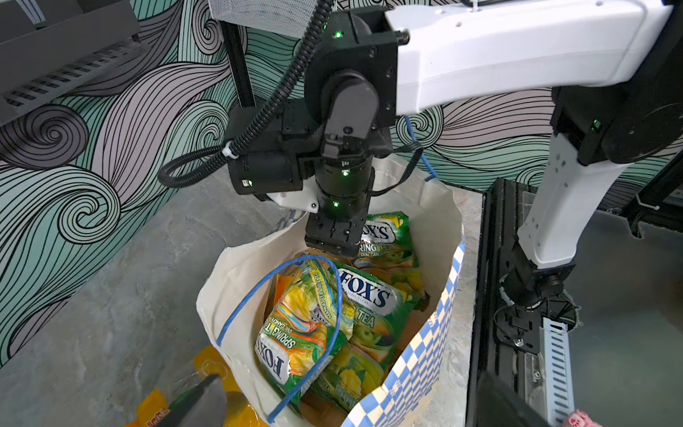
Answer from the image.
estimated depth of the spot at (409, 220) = 403mm
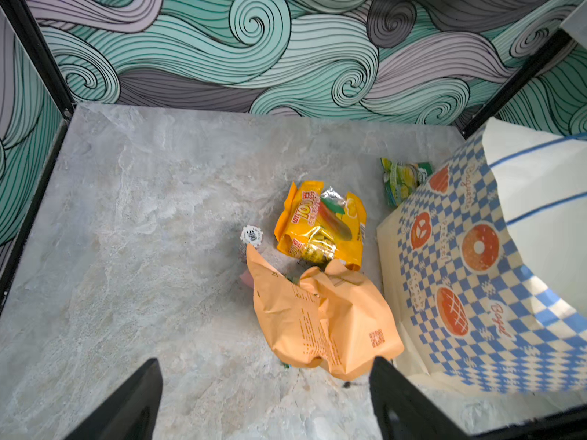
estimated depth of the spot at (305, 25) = 574mm
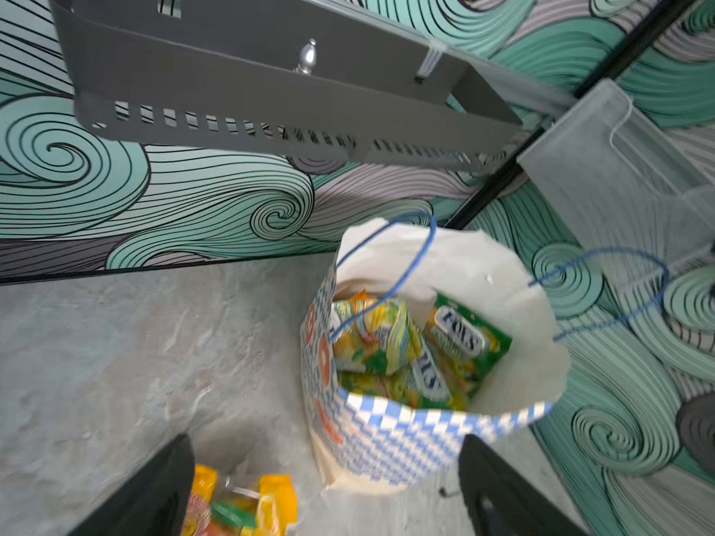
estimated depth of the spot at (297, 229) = 595mm
